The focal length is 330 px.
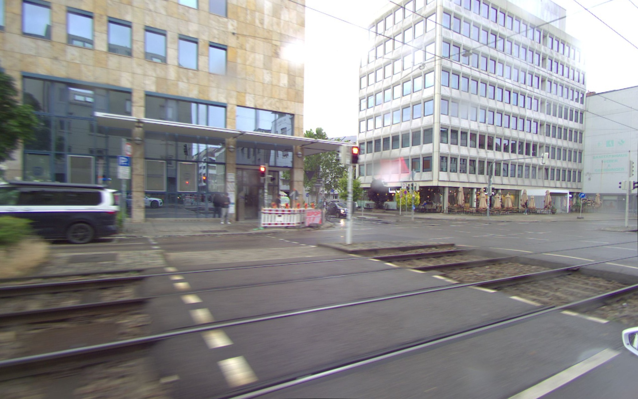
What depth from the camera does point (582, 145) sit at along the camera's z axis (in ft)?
192

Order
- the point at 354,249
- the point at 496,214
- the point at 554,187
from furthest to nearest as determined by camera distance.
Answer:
the point at 554,187 → the point at 496,214 → the point at 354,249

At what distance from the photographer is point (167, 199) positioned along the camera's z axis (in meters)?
18.3

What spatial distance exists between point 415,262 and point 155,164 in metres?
15.1

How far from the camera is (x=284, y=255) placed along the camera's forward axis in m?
8.60

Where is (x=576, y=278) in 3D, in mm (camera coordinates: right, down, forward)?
(5876, 1701, 7549)

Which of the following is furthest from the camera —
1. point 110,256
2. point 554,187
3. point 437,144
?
point 554,187

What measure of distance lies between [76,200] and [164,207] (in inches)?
287

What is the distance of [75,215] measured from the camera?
10.8m

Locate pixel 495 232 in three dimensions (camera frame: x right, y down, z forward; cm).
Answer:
(878, 149, 1645)

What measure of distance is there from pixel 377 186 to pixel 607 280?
3467cm

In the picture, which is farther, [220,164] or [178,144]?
[220,164]

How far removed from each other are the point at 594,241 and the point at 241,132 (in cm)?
1714

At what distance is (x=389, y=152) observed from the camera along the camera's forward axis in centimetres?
4572

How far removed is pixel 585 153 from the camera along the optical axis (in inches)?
2291

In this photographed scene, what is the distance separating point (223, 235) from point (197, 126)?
5.90 meters

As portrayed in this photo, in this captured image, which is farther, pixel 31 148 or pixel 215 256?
pixel 31 148

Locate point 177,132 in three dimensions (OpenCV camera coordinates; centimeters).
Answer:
(-821, -379, 1861)

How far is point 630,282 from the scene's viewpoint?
7302 millimetres

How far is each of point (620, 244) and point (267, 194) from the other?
1958 cm

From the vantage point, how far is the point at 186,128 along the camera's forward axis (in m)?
17.1

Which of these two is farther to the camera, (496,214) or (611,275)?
(496,214)

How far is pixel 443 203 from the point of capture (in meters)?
40.6
